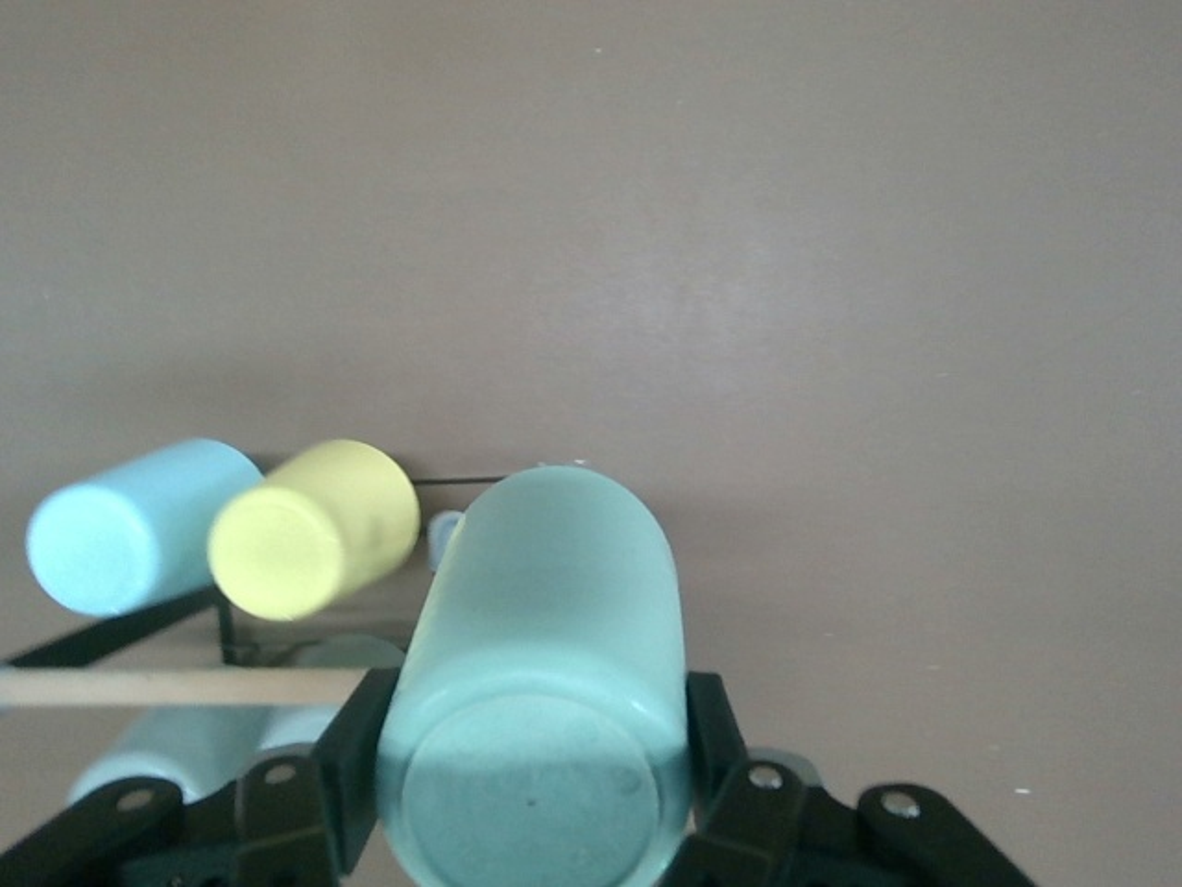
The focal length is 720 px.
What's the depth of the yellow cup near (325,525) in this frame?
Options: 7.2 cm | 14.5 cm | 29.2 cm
29.2 cm

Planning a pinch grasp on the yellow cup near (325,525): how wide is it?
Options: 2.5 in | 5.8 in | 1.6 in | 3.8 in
2.5 in

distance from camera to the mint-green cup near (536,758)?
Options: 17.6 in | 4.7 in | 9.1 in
4.7 in

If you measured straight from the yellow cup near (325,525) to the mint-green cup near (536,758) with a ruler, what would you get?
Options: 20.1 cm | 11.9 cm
20.1 cm

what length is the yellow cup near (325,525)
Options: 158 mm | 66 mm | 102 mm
102 mm

